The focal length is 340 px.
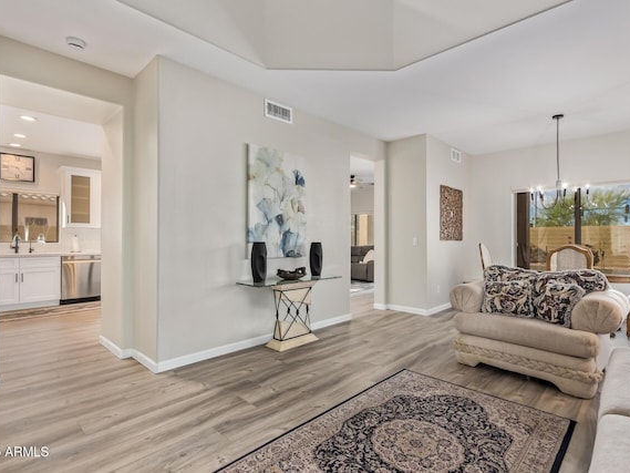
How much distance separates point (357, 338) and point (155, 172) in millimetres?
2726

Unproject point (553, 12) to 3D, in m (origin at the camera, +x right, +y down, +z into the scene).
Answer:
(1.65, -1.55, 2.34)

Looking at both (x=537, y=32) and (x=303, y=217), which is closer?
(x=537, y=32)

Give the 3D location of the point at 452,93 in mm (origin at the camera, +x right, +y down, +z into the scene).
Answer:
(1481, -1537, 3669)

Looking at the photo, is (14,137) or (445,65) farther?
(14,137)

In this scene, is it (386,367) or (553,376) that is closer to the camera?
(553,376)

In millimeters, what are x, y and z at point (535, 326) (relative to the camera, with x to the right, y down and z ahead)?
(1747, 711, 2680)

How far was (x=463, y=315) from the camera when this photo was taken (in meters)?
3.13

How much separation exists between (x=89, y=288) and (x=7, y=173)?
2262 mm

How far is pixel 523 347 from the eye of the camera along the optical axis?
2.75m

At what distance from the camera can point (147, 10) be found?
2.46 meters

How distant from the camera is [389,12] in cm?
310

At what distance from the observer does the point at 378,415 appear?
2221 mm

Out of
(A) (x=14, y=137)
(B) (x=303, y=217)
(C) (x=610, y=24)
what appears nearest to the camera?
(C) (x=610, y=24)

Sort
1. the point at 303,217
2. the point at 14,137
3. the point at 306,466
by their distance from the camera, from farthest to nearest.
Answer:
the point at 14,137 → the point at 303,217 → the point at 306,466

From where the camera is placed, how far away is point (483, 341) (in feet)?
9.74

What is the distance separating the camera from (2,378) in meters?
2.90

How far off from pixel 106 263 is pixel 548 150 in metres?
6.54

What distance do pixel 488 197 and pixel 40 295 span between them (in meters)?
7.76

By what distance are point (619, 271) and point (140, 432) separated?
6167 millimetres

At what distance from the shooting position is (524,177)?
5804mm

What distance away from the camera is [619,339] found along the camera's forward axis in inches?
150

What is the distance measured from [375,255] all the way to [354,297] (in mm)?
1302
